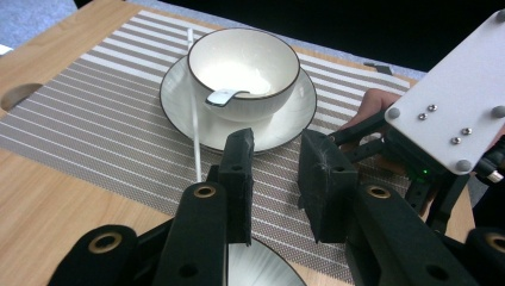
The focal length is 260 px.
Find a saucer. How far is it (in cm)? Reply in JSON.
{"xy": [179, 112], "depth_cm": 28.6}
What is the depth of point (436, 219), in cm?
18.4
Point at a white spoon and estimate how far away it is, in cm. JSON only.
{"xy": [223, 95], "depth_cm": 21.0}
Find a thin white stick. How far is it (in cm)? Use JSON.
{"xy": [194, 119], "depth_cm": 25.6}
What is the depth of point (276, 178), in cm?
26.9
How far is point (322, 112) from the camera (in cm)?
33.1
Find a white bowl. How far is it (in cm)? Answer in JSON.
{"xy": [244, 72], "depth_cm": 30.5}
